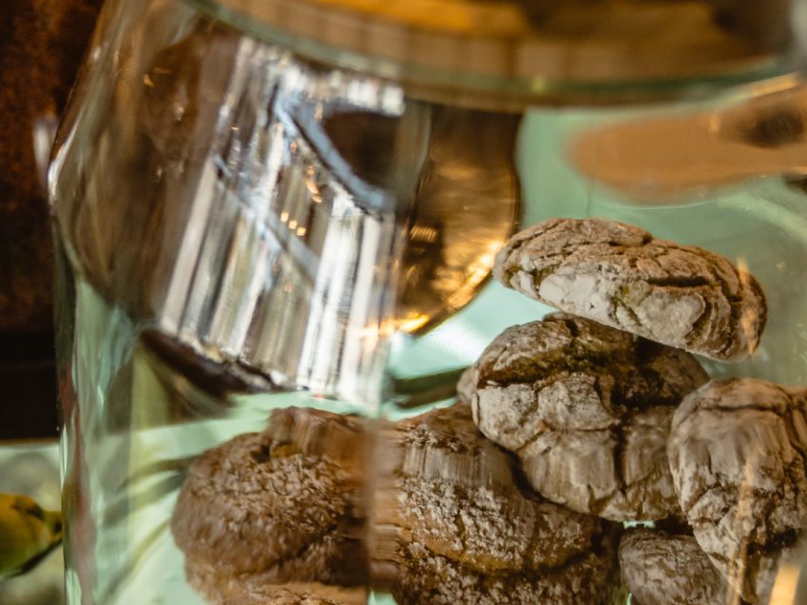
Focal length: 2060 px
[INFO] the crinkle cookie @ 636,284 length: 0.055 m
